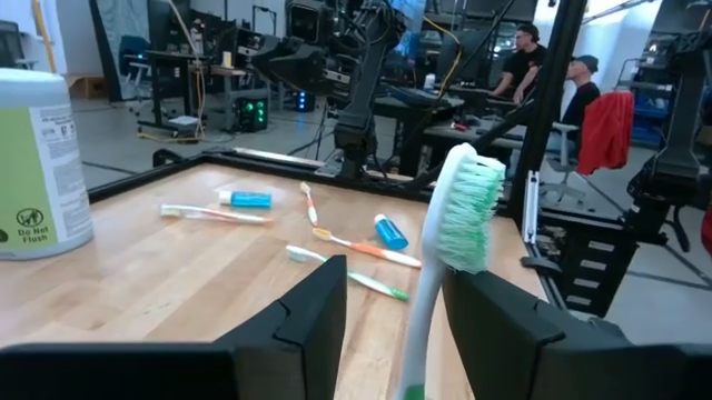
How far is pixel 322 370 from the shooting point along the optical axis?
0.073 m

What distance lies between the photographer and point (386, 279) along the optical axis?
0.490 m

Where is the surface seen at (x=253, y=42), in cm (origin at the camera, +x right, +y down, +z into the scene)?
(-13.7, -20.9, 46.5)

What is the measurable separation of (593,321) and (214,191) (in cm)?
65.5

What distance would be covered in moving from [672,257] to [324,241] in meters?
3.355

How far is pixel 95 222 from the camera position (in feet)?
1.789

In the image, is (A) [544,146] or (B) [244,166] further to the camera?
(B) [244,166]

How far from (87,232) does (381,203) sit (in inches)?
19.60

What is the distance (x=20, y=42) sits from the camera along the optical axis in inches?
168.70

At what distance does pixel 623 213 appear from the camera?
0.771 m

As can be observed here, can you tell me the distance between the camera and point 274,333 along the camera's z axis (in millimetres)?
61

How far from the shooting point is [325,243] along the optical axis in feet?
1.855

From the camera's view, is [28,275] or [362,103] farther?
[362,103]

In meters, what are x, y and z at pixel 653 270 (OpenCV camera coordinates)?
(2.111, 0.481, 2.552)

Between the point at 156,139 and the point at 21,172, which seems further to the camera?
the point at 156,139

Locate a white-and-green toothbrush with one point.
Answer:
(465,210)

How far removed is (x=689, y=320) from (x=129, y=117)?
6340 millimetres

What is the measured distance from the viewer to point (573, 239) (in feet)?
2.421
